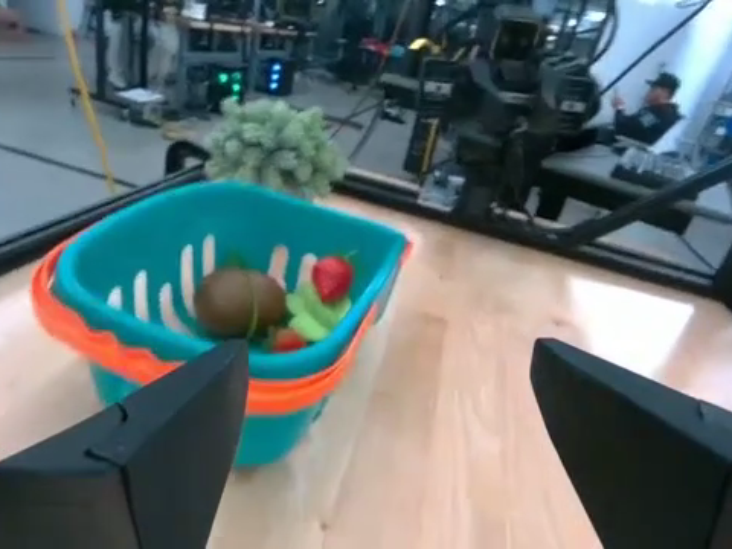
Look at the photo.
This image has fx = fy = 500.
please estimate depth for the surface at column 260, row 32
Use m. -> I'd say 4.293 meters.
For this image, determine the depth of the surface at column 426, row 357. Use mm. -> About 404 millimeters.
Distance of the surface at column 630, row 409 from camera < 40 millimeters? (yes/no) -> no
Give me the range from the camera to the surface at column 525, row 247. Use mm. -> 703 millimeters.
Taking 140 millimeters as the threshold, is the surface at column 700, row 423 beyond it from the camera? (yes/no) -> no
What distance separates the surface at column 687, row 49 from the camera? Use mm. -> The surface at column 687, row 49 sits about 3722 millimeters away.
